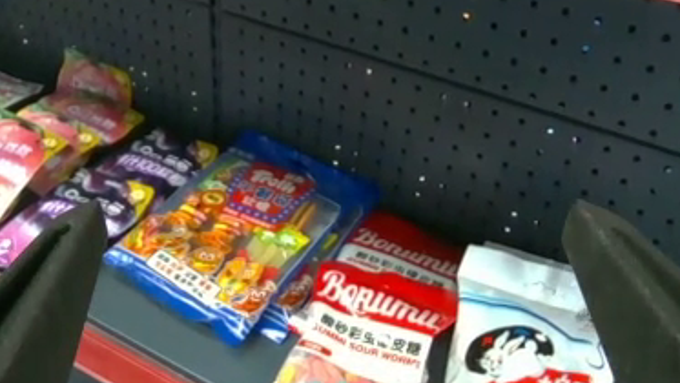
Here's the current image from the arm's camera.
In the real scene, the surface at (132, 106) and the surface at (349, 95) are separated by 32.2 cm, point to point.
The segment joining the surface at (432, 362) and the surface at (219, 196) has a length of 26.8 cm.
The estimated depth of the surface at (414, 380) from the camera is 47.0 cm.
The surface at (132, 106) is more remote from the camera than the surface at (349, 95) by 14.9 cm.
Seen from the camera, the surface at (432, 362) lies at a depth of 50.2 cm.
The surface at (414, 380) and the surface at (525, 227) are 23.3 cm apart.
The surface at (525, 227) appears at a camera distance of 62.8 cm.
